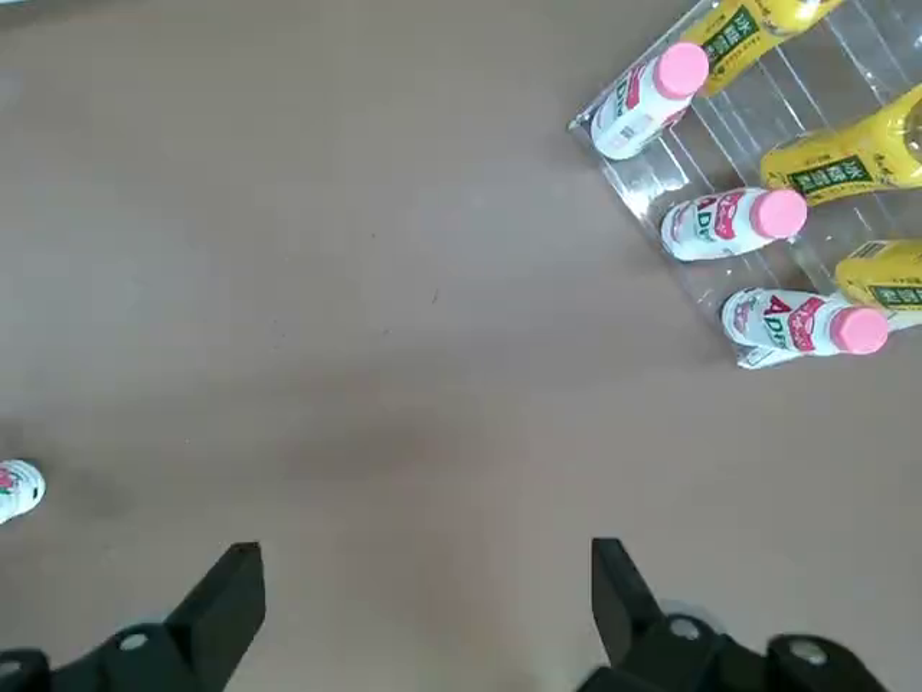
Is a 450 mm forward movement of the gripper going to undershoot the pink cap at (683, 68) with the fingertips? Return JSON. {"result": false}
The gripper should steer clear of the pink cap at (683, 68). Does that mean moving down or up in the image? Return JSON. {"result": "down"}
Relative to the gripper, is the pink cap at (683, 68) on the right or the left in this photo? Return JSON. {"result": "right"}
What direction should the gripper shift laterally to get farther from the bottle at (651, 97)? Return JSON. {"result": "left"}
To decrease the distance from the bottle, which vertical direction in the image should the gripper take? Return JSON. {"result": "up"}
